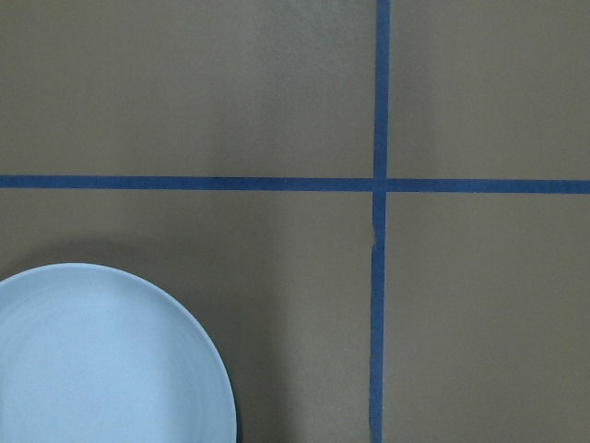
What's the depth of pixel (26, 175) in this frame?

32.7 centimetres

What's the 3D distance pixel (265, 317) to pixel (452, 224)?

15.6 centimetres

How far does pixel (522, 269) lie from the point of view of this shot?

31.6 centimetres

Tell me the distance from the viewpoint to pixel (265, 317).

32.3 centimetres

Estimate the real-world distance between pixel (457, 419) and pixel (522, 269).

12.2 centimetres

